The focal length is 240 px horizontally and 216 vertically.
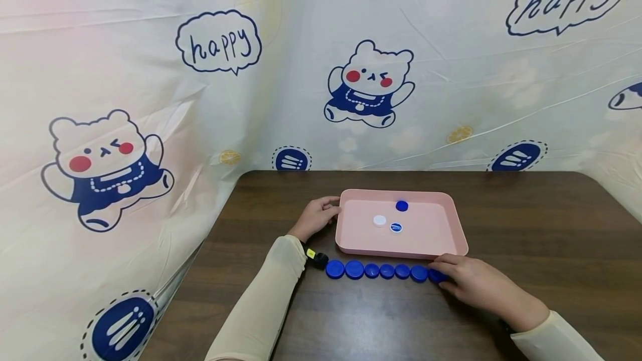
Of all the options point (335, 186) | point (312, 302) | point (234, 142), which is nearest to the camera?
point (312, 302)

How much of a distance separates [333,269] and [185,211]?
0.390 m

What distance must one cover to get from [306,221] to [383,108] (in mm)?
340

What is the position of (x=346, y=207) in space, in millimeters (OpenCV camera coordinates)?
(43, 80, 610)

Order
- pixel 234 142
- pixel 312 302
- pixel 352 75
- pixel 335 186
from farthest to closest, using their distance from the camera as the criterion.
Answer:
pixel 335 186 → pixel 234 142 → pixel 352 75 → pixel 312 302

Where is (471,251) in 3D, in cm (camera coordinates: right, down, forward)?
(31.0, 17.4, 51.4)

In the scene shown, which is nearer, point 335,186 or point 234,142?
point 234,142

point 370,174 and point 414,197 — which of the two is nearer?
point 414,197

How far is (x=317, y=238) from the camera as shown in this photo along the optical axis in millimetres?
547

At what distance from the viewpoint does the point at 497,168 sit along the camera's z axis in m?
0.684

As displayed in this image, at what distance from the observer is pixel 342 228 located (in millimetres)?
567

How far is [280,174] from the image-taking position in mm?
772

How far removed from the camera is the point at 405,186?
661mm

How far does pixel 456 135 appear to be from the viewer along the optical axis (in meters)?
0.595

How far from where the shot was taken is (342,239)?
1.764ft

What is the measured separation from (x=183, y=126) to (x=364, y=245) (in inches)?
19.49

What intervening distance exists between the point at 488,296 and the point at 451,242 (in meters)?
0.182

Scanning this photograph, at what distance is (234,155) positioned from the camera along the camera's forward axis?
25.44 inches

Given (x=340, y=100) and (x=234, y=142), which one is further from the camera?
(x=234, y=142)

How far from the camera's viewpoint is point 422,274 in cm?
46.4

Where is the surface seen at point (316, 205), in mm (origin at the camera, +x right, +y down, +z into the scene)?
(-31, 65, 543)

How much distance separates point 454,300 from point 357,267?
187 mm

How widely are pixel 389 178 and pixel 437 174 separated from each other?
14.7cm
